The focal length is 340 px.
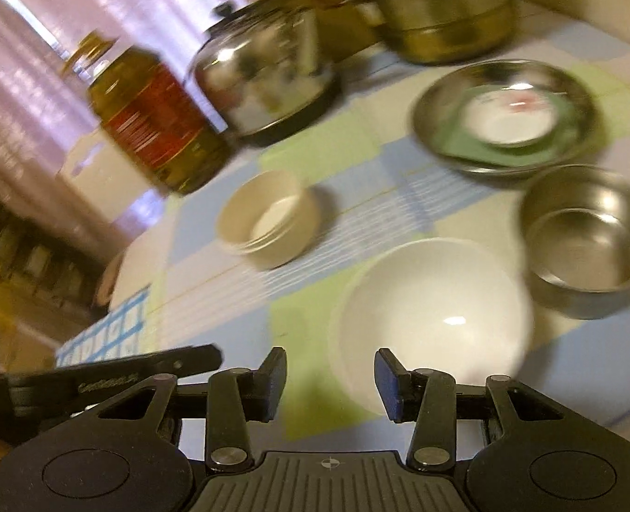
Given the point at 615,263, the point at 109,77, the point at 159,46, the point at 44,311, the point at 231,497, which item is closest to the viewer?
the point at 231,497

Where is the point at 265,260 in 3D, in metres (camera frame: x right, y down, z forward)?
(-0.055, 0.005, 0.376)

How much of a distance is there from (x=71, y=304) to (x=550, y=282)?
2.278m

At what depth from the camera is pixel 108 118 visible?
18.24 inches

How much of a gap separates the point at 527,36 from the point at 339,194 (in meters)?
0.436

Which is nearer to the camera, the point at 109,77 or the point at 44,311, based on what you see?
the point at 109,77

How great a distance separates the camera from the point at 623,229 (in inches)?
7.90

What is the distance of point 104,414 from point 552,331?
26.3cm

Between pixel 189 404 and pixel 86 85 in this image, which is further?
pixel 86 85

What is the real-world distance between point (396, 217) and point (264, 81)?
12.56 inches

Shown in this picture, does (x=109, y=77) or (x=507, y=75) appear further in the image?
(x=109, y=77)

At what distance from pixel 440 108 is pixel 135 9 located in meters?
1.450

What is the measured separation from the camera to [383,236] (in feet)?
1.115

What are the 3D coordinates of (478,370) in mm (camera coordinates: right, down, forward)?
(104, 72, 194)

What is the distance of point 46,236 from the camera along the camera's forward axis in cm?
176.9

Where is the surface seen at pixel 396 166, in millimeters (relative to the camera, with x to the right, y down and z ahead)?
(95, -106, 387)

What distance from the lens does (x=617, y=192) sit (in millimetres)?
191

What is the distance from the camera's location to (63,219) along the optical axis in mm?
1714

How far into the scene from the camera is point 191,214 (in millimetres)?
563

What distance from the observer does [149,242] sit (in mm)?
1400

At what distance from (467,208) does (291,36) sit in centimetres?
36.6

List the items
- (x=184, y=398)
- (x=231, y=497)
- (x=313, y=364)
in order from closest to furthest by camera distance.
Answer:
(x=231, y=497), (x=184, y=398), (x=313, y=364)

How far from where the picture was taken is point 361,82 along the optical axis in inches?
21.36
